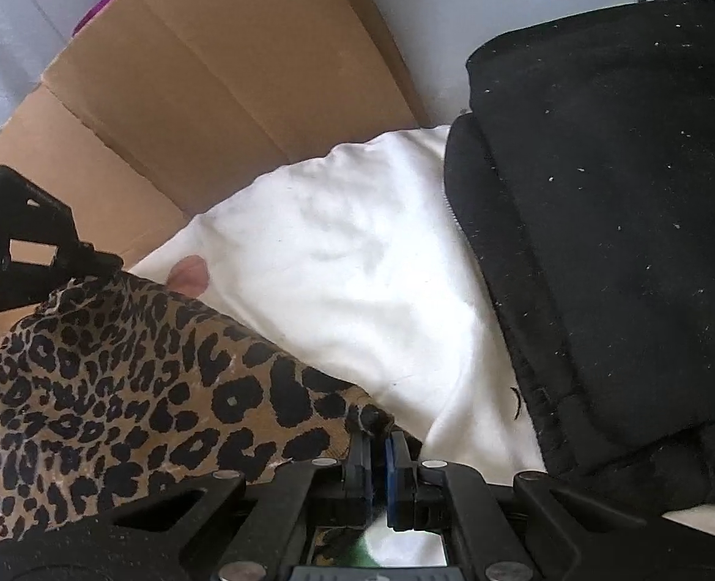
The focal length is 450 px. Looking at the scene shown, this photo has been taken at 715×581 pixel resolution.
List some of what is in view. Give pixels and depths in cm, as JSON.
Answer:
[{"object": "white bedsheet", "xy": [348, 261], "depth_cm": 24.5}]

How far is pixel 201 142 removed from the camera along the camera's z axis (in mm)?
348

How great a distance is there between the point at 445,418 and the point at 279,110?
0.27 meters

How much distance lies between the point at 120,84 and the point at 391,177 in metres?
0.22

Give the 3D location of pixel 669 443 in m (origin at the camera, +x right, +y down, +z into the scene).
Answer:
(0.094, 0.044, 0.107)

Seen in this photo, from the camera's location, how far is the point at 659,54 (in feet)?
0.61

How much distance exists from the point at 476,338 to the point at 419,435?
0.143 feet

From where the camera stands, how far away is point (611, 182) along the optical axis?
152 mm

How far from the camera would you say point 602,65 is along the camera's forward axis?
195 millimetres

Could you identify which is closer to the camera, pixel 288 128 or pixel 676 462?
pixel 676 462

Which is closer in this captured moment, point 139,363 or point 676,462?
point 676,462

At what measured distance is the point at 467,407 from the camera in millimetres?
155

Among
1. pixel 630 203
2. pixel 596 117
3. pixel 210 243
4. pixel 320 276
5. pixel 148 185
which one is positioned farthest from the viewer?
pixel 148 185

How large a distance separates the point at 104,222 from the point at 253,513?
17.55 inches

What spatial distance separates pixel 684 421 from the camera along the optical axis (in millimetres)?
98

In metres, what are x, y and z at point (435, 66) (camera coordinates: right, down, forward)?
(0.056, -0.170, 0.309)

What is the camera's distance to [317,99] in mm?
318

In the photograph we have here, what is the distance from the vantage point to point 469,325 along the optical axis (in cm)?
17.6
